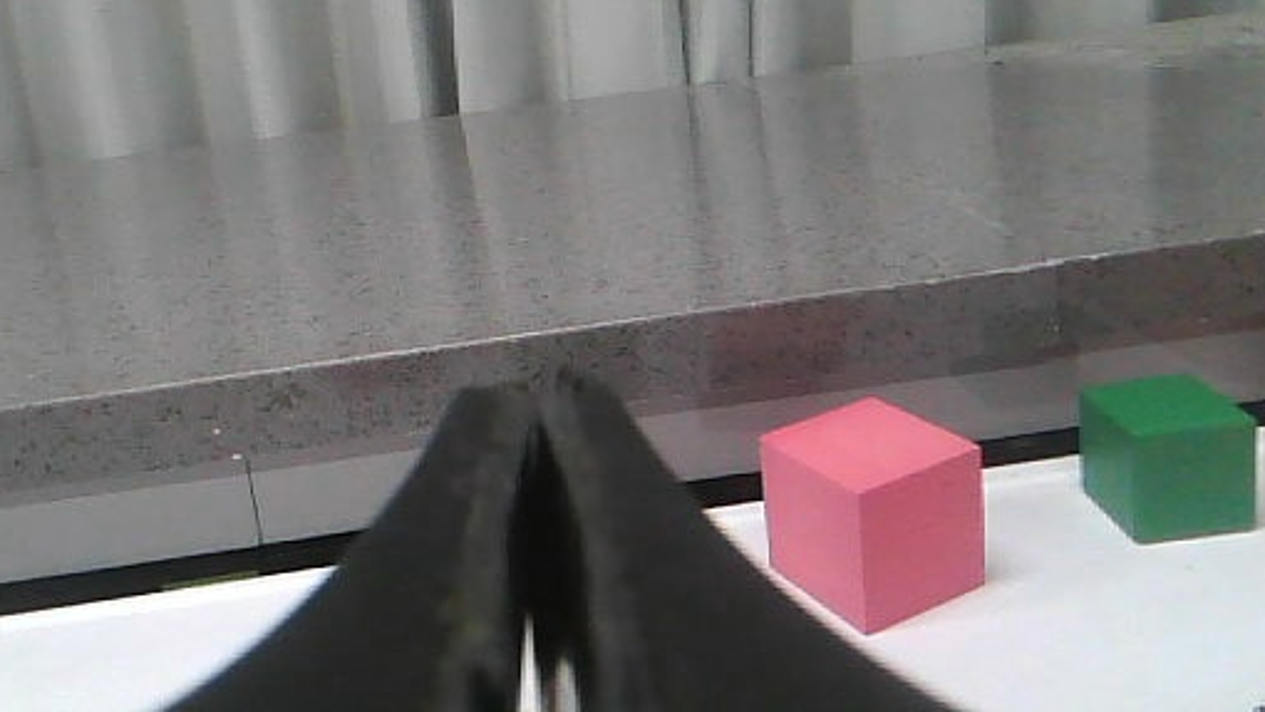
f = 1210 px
<question>Poking the green cube at [1164, 445] so it moves toward the image's vertical centre line: left or right side?</question>
<answer>right</answer>
<question>If someone named the wrong side of the green cube at [1164, 445] for the pink cube at [871, 489] from the camera's view, which side would a correction say: right or left?</question>
<answer>left</answer>
